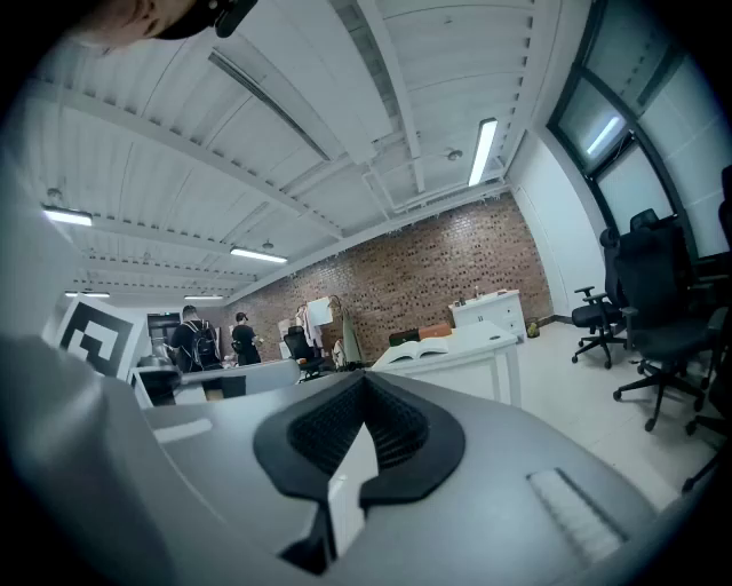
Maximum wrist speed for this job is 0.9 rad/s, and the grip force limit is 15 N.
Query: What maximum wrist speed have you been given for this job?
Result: My maximum wrist speed for this job is 0.9 rad/s.
Query: Tell me: the spot at pixel (315, 305) or the spot at pixel (248, 262), which is nearer the camera?
Result: The spot at pixel (315, 305).
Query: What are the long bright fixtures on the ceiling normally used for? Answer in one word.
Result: Lighting
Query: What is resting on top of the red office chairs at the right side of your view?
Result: The office chairs there are black, not red.
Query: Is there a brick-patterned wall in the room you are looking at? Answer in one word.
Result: Yes
Query: Depth to the book at (420, 353), please.
Result: 89cm.
